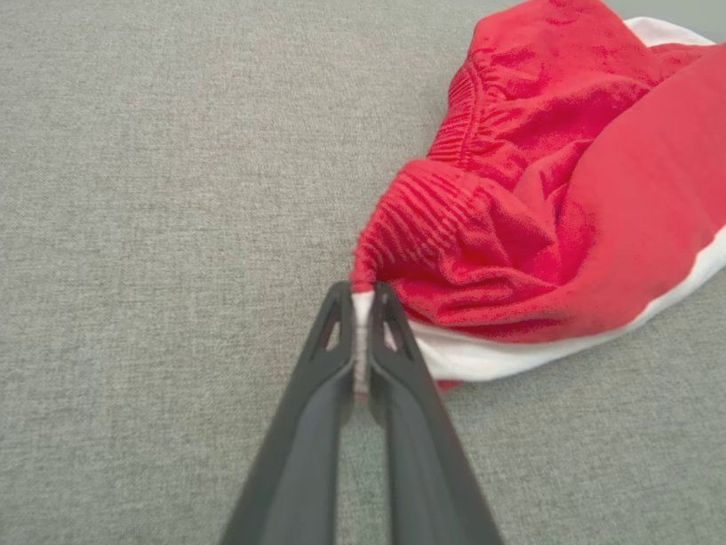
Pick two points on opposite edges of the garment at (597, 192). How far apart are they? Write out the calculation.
Real span ≈ 14.5 cm
Endpoints: (476, 26), (676, 300)
Span in the image = √((676 − 476)² + (300 − 26)²) = 339 px
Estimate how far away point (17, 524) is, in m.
0.11
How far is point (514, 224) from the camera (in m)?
0.13
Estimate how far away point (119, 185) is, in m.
0.17
